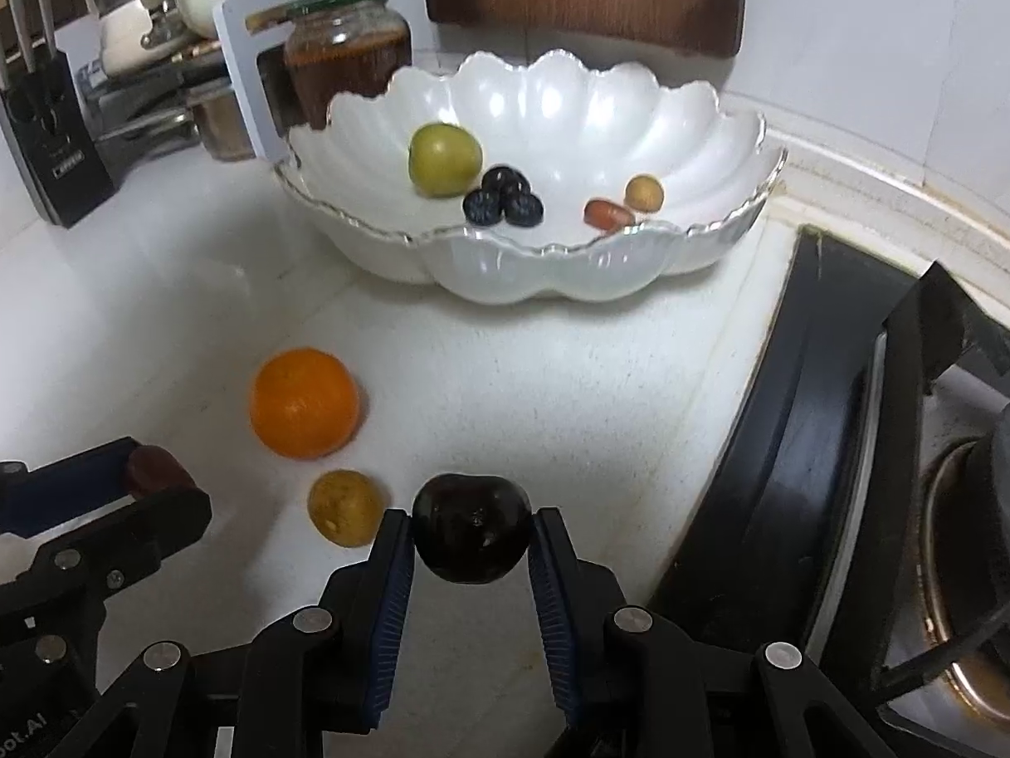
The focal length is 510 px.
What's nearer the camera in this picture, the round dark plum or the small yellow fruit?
round dark plum
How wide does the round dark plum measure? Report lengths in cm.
2.8
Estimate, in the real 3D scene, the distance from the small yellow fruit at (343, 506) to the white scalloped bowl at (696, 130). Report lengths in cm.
31.6
